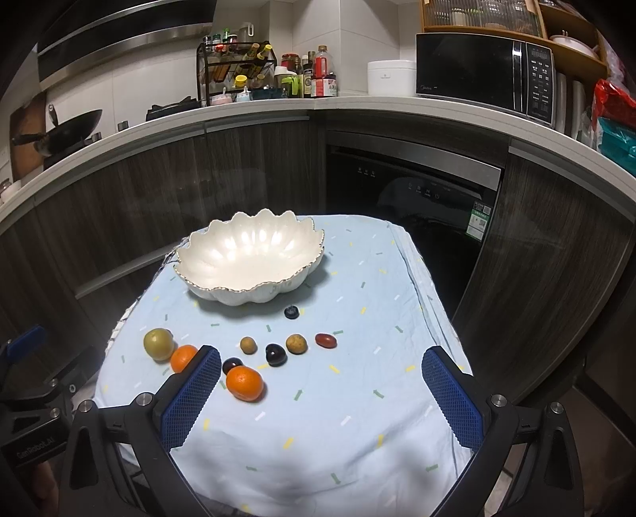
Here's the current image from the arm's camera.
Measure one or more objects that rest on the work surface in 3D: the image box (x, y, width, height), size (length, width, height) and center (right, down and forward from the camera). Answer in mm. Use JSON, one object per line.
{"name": "blueberry", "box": [266, 343, 21, 24], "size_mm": [26, 23, 19], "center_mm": [-56, 126, 295]}

